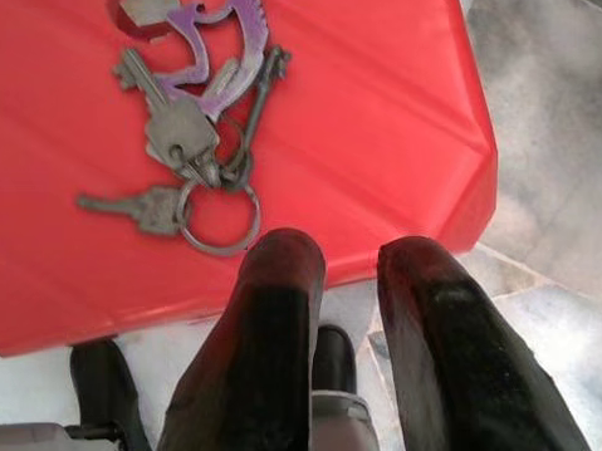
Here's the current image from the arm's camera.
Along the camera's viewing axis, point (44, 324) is 22 centimetres out.
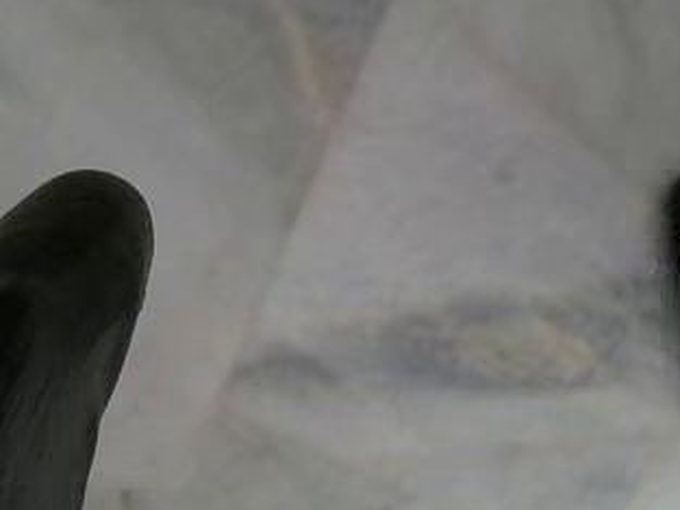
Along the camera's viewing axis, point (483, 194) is 65 centimetres out.
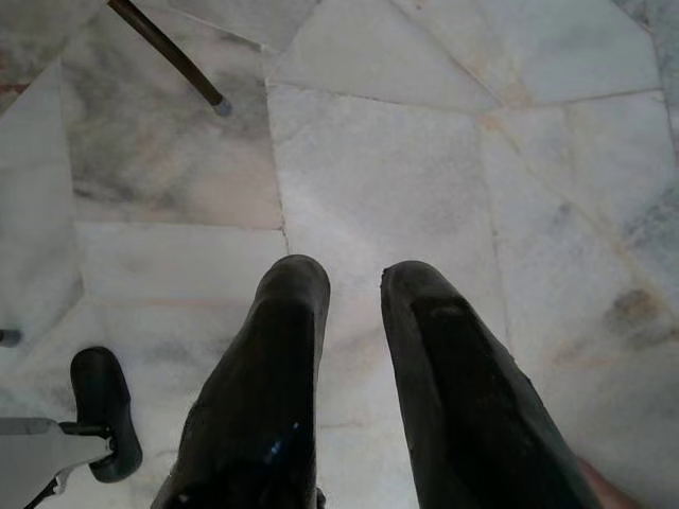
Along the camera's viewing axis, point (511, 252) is 67 centimetres out.
